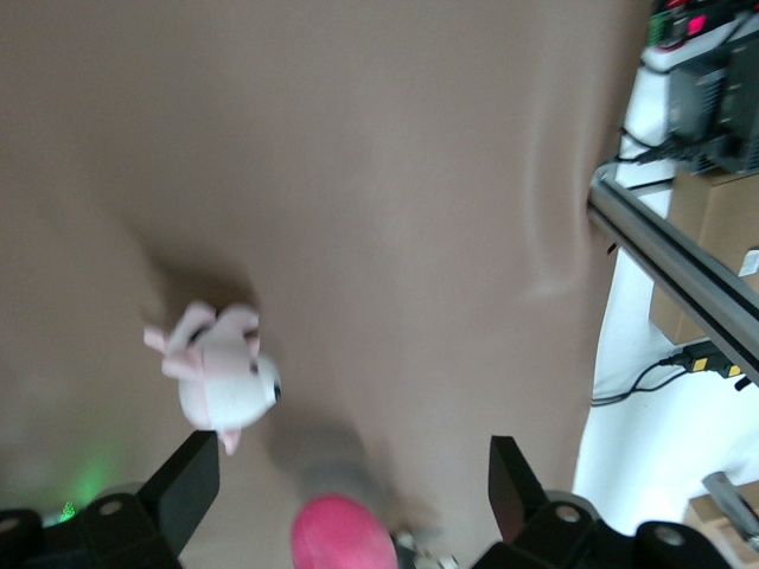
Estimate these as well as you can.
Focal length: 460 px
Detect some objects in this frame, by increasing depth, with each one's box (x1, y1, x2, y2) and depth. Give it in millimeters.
1. metal pole: [588, 165, 759, 384], 368 mm
2. white plush toy: [145, 301, 280, 455], 494 mm
3. cardboard box: [650, 171, 759, 345], 535 mm
4. black power supply: [659, 340, 741, 378], 813 mm
5. black power adapter: [592, 340, 752, 407], 813 mm

